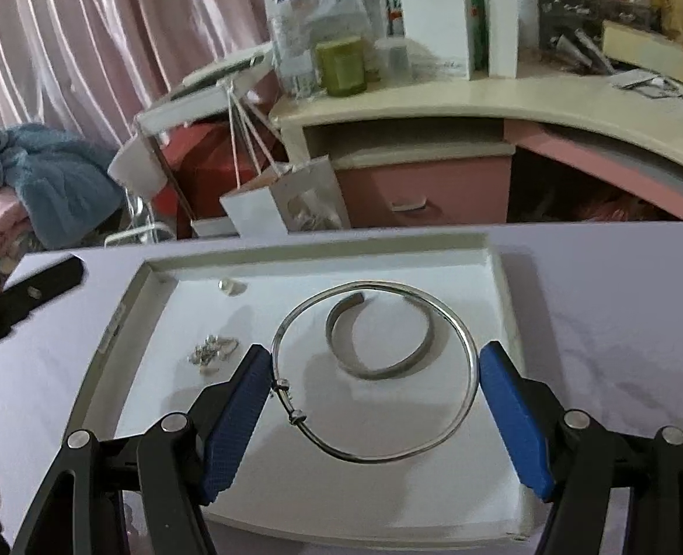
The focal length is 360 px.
Query: Does the spot at (555, 263) fall at a range of less than 12 centimeters from the camera?
Result: no
Query: Find the distance between the cluttered cream-and-pink desk @ (523, 93) and the camera.
Result: about 45.6 centimeters
Query: Is it the white paper bag @ (290, 196) or the white tray @ (506, 298) that's closer to the camera?
Result: the white tray
Query: camera to the spot at (159, 332) distance pls
Result: about 27.4 centimeters
Query: distance the pearl earring @ (229, 286) and the white tray @ (506, 298)
Result: about 20.9 centimeters
